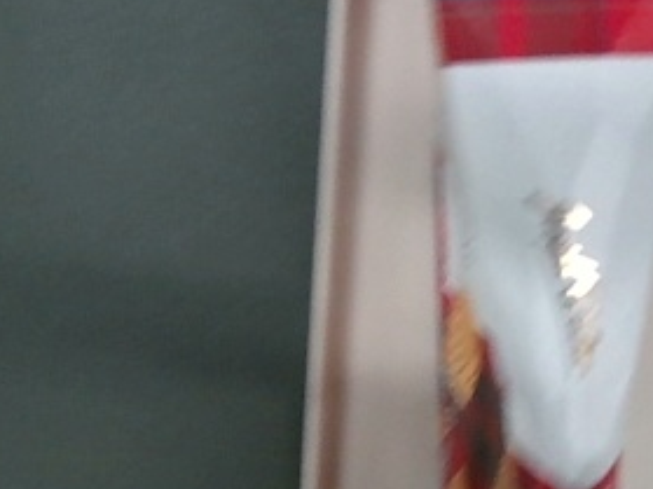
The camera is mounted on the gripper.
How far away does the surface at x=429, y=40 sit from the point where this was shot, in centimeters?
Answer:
About 24.5 centimeters.
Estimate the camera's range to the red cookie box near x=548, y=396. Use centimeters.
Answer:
I'd estimate 14.2 centimeters.
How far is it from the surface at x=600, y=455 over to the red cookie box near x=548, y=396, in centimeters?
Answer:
Straight line: 1.3 centimeters.
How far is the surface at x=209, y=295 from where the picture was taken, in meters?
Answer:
The camera is 0.277 meters from the surface at x=209, y=295.
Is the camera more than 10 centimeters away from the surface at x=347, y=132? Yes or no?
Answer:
yes
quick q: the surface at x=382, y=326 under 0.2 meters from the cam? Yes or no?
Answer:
no
